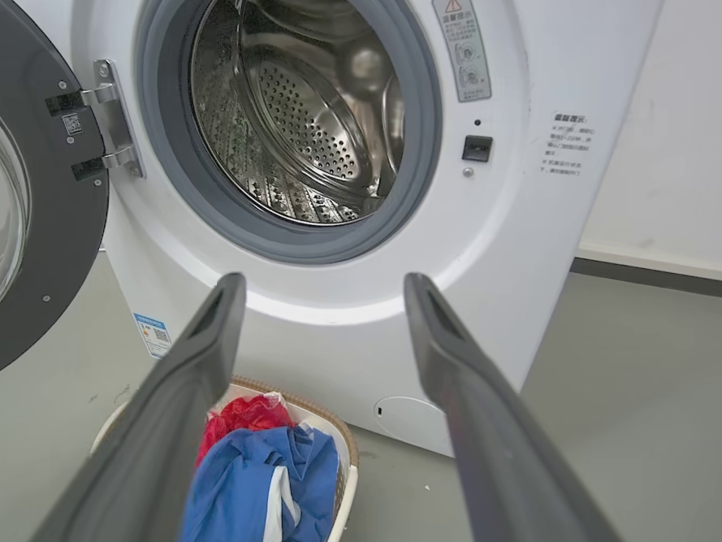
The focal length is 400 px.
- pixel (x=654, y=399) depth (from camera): 74.7 cm
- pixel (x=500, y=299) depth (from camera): 42.3 cm
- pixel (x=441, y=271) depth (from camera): 44.3 cm
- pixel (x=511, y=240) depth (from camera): 38.3 cm
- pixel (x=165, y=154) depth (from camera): 46.9 cm
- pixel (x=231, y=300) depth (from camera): 9.7 cm
